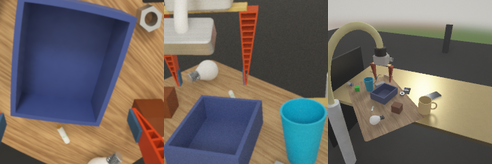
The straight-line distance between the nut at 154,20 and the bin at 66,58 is 14 cm.
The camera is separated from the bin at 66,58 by 25 cm.
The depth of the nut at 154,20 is 23 cm.
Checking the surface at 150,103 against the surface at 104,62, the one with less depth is the surface at 104,62.
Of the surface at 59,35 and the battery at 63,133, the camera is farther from the battery at 63,133.
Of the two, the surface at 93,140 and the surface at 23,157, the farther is the surface at 23,157.
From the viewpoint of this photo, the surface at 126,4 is 22 cm away.
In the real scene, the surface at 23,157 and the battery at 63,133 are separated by 126 cm, point to point.
